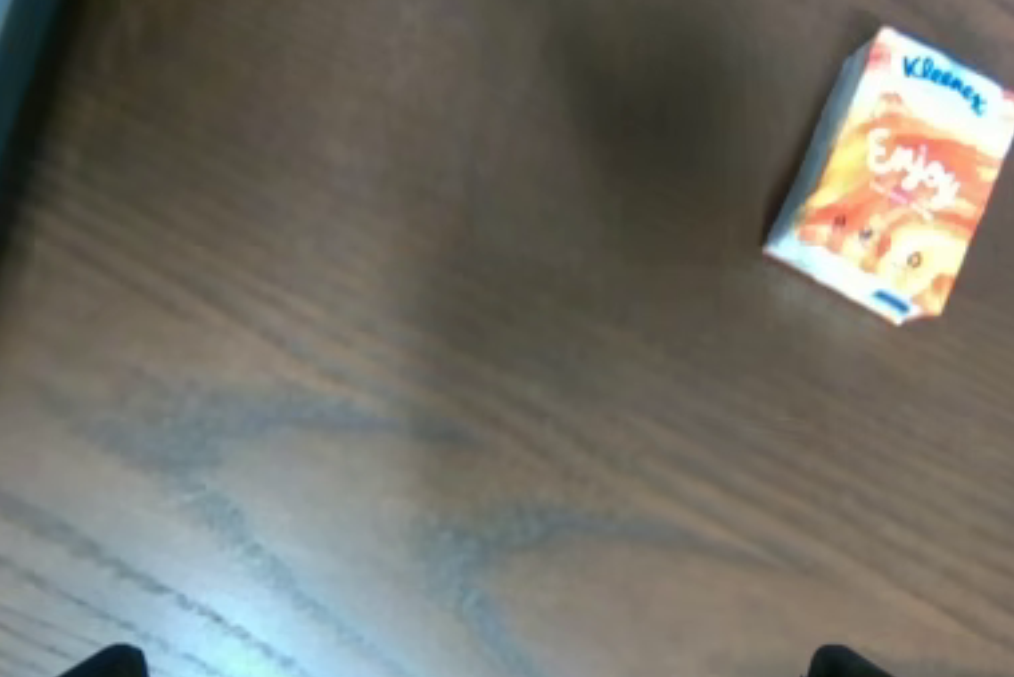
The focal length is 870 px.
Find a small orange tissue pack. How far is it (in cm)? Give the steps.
Position in the image: (881, 212)
Edges: (846, 295), (950, 60)
Size in pixels = √((950 − 846)² + (295 − 60)²) = 257 px
Real size ≈ 7.5 cm
Distance from the camera = focal length × real size ÷ size in pixels = 870 × 7.5 ÷ 257 = 25.4 cm
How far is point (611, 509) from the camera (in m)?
0.27
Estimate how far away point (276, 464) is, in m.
0.26
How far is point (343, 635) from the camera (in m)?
0.26
